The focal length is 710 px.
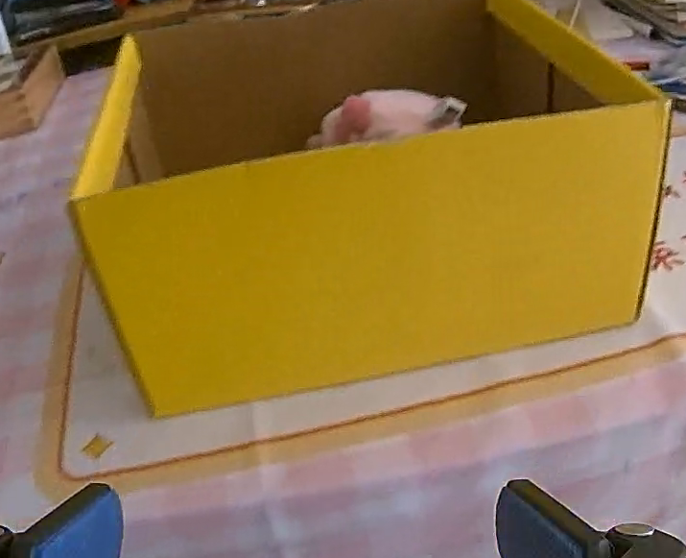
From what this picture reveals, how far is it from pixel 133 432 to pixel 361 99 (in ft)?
0.671

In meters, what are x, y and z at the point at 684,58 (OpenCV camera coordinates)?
(0.305, -0.200, 0.568)

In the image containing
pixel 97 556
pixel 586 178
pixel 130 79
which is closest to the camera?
pixel 97 556

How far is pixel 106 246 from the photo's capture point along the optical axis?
0.847 feet

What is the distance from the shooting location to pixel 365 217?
0.887ft

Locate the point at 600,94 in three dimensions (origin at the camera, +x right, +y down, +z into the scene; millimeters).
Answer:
(121, -87, 315)

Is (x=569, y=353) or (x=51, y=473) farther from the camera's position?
(x=569, y=353)

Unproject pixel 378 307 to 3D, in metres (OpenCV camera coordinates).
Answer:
(0.015, 0.012, 0.298)

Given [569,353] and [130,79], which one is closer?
[569,353]

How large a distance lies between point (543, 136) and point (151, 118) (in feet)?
0.906

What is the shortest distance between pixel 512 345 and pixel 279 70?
0.764 feet

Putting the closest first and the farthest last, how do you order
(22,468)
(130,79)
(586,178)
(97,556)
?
(97,556), (586,178), (22,468), (130,79)

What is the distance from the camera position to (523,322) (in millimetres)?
318

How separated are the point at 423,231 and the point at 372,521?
0.122m

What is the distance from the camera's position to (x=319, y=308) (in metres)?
0.293

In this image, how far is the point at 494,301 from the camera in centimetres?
30.8

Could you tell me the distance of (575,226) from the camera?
0.956 feet

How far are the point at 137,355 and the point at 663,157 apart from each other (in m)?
0.237

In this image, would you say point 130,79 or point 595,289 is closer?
point 595,289

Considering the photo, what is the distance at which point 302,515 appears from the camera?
0.928ft

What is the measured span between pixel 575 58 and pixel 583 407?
17.0cm

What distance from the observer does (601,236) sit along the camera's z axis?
0.975 feet

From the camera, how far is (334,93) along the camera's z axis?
0.457 metres
